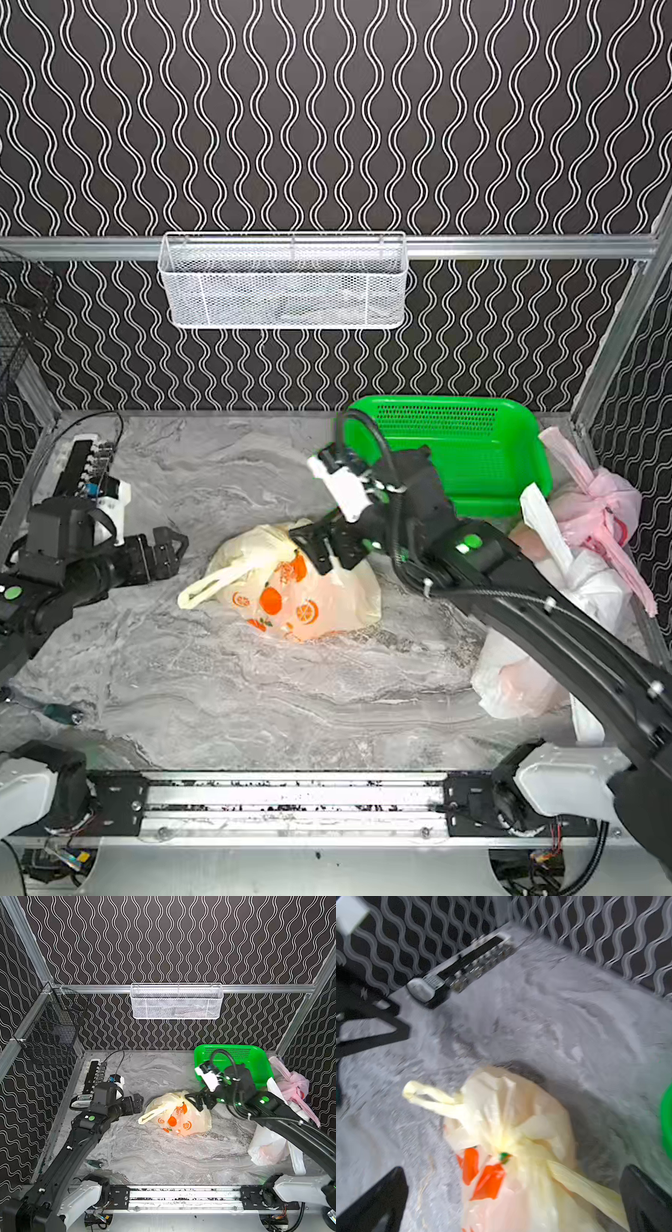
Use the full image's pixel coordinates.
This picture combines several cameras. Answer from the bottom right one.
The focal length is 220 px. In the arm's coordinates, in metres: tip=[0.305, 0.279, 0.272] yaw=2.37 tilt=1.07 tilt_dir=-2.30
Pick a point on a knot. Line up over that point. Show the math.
Knot: at (510, 1144)
Where the gripper would land: (526, 1197)
Offset right in the image: about -0.012 m
Offset up in the image: about 0.037 m
Image right, in the arm's axes = (cos(yaw), sin(yaw)) = (cos(2.37), sin(2.37)) = (-0.717, 0.697)
Image up, in the arm's axes = (-sin(yaw), cos(yaw)) = (-0.697, -0.717)
Move = offset right * image right + offset up * image up = -0.012 * (-0.717, 0.697) + 0.037 * (-0.697, -0.717) = (-0.017, -0.035) m
Target = tip + move = (0.305, 0.279) + (-0.017, -0.035) = (0.288, 0.244) m
Distance to move = sqrt((-0.017)^2 + (-0.035)^2) = 0.039 m
Already lined up (within 0.02 m)? 0.039 >= 0.02, so no
